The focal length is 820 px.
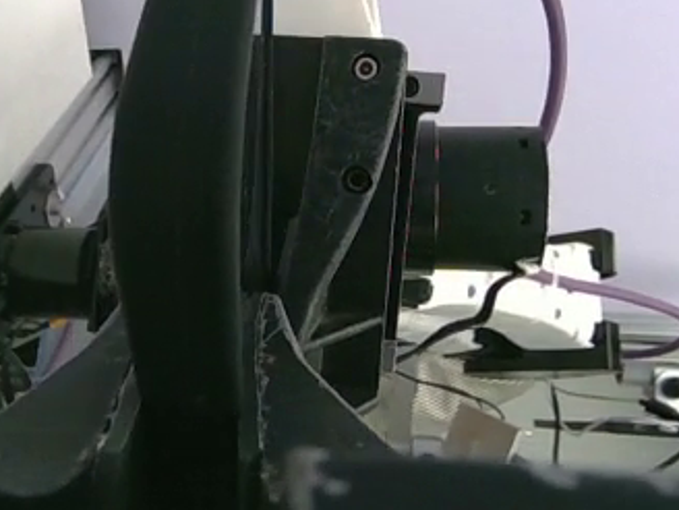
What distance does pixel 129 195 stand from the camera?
76 mm

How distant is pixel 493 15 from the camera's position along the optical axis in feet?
2.428

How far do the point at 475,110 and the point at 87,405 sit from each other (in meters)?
0.742

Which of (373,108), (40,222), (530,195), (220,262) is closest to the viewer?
(220,262)

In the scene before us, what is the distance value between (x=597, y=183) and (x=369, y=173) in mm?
680

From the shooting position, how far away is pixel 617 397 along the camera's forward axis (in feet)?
2.738

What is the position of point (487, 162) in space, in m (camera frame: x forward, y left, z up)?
(0.297, -0.052, 0.033)

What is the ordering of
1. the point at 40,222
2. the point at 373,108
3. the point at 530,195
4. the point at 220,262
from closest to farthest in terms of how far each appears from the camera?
the point at 220,262, the point at 373,108, the point at 530,195, the point at 40,222

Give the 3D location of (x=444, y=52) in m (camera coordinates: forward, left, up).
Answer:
(0.761, -0.095, 0.187)

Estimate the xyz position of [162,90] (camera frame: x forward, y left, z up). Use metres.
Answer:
(0.076, 0.017, 0.016)

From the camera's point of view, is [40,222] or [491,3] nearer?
[40,222]

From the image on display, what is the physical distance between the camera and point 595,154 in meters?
0.819

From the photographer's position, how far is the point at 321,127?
20.8 cm

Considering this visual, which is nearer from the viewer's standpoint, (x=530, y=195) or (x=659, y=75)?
(x=530, y=195)

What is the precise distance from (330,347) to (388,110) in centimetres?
6.6

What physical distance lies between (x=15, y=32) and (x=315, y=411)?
1.738 ft

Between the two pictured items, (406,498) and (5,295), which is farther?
(5,295)

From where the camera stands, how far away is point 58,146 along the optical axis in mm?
628

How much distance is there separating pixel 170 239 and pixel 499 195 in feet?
0.754

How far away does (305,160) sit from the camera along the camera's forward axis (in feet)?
0.676

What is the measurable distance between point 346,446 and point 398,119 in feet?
0.506

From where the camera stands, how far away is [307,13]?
244 millimetres

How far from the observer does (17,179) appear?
1.812ft
